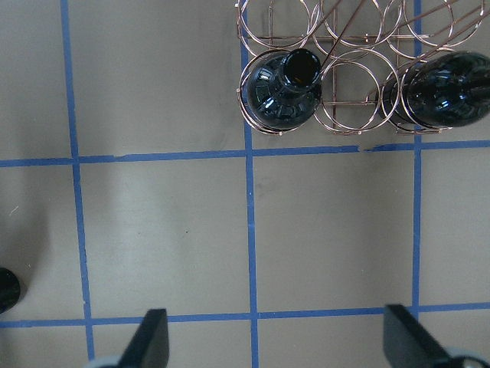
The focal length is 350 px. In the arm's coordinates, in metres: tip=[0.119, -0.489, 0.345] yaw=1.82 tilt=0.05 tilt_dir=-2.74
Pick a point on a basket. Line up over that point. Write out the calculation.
Basket: at (345, 76)
Where the gripper would land: (257, 213)
Gap right in the image ≈ 0.123 m
Gap up in the image ≈ 0.190 m
Image right, in the arm's axes = (cos(yaw), sin(yaw)) = (cos(1.82), sin(1.82)) = (-0.247, 0.969)
Image up, in the arm's axes = (-sin(yaw), cos(yaw)) = (-0.969, -0.247)
Move = gap right × image right + gap up × image up = 0.123 × (-0.247, 0.969) + 0.190 × (-0.969, -0.247) = (-0.214, 0.072) m
Goal = tip + move = (0.119, -0.489) + (-0.214, 0.072) = (-0.095, -0.417) m
Length of the move = √((-0.214)² + 0.072²) = 0.226 m
Lined up before moving (within 0.02 m)? 0.226 ≥ 0.02, so no
